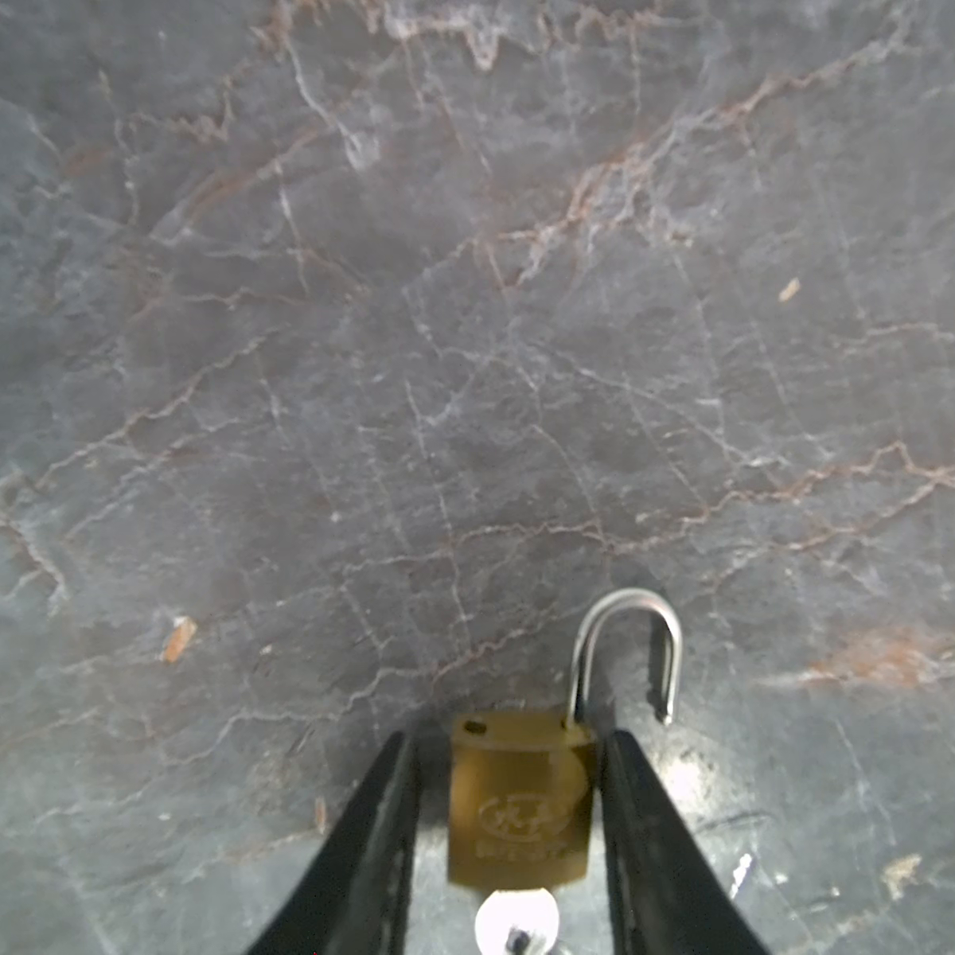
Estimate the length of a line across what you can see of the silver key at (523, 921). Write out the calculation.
Real size: about 1.6 cm
Edge pixels: (474, 921), (559, 921)
Apparent size = 559 - 474 = 85 px
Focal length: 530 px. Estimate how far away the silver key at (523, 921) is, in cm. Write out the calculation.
Distance = focal length * real size / apparent size = 530 * 1.6 / 85 = 10.0 cm
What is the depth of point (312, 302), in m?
0.09
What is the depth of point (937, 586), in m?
0.10
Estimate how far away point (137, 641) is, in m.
0.10
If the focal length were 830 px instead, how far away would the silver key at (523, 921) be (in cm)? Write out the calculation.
Distance = focal length * real size / apparent size = 830 * 1.6 / 85 = 15.6 cm
